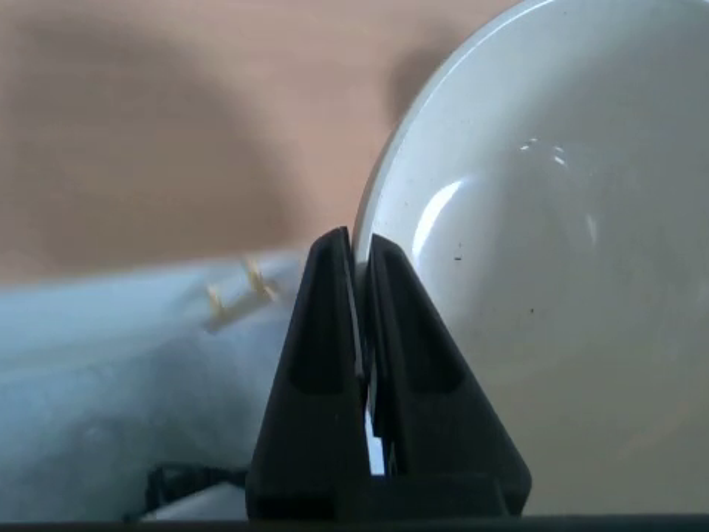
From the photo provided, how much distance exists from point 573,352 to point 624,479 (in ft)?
0.14

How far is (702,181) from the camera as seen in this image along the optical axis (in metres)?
0.17

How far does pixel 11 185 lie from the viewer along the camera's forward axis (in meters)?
0.16

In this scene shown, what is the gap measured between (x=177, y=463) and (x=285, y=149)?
2.610ft

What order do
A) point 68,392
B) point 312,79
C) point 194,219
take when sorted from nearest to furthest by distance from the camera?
point 194,219 < point 312,79 < point 68,392

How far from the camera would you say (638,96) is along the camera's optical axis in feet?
0.53

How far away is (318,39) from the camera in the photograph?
0.28 metres

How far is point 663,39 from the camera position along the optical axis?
14.7cm

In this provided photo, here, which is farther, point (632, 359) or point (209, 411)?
point (209, 411)

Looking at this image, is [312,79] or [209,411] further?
[209,411]

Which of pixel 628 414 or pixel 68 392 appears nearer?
pixel 628 414

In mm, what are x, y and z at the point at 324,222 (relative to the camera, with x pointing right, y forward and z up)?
(-16, 238, 22)

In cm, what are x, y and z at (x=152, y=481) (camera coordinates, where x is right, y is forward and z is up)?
(-34.7, 79.4, -37.0)

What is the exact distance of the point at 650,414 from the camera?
165 mm

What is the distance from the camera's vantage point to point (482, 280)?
0.17m

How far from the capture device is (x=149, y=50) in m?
0.21

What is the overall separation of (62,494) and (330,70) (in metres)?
0.82

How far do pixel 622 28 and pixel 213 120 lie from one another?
160 millimetres

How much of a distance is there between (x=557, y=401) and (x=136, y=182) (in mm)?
176

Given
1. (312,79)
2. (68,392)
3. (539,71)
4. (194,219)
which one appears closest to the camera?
(539,71)

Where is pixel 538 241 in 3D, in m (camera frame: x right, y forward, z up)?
(0.067, 0.180, 0.009)

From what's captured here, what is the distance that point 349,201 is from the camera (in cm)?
25.2

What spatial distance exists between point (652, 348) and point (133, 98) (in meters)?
0.22
